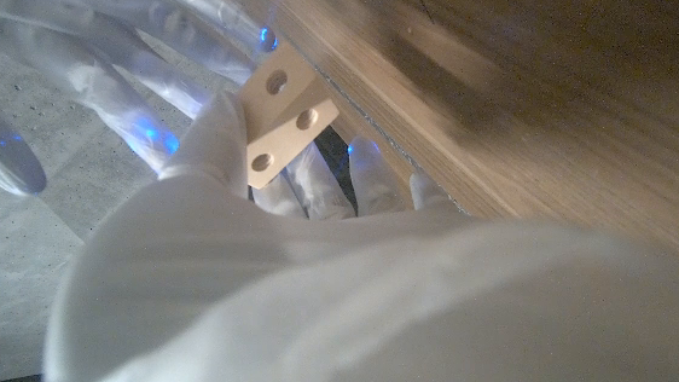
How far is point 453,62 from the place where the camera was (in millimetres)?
156

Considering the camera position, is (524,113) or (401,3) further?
(401,3)

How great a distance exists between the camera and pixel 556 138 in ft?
0.423

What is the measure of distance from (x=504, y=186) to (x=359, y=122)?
261 mm

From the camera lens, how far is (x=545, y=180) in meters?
0.151

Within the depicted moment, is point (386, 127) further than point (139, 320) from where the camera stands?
Yes

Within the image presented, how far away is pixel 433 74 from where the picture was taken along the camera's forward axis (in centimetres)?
17.9

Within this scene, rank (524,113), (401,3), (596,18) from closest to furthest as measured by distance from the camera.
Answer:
(596,18)
(524,113)
(401,3)

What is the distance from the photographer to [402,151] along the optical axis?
329 millimetres

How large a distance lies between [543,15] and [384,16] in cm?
10.6

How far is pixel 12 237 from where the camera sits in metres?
0.680

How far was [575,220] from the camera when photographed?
15.1 centimetres

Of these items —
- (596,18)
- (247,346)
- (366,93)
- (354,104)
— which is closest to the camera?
(247,346)

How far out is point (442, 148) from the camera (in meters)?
0.234

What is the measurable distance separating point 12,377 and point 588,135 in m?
1.785

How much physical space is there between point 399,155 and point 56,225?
943mm

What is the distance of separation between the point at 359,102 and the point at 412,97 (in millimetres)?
140

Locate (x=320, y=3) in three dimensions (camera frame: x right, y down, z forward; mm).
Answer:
(-18, -164, 263)

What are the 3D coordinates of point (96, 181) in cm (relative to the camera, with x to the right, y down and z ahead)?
(-65.1, -2.1, 70.8)

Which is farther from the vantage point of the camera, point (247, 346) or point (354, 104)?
point (354, 104)

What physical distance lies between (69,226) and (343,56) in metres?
0.921

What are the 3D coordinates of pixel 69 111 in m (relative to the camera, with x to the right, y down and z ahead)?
(-0.586, -0.157, 0.580)

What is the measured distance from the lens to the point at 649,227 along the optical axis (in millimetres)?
117
